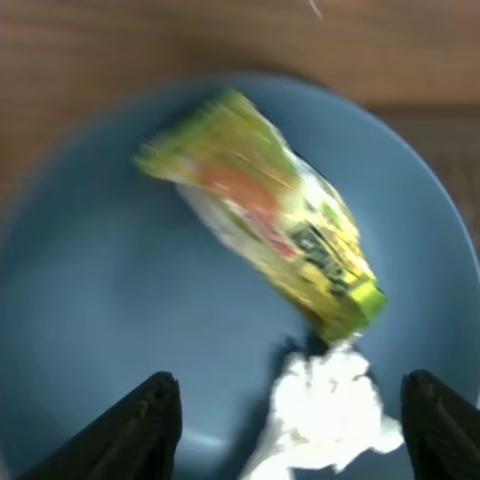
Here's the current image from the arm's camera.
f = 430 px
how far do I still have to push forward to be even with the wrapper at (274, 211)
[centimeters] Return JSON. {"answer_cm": 12.2}
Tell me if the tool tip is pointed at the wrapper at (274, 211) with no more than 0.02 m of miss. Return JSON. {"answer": true}
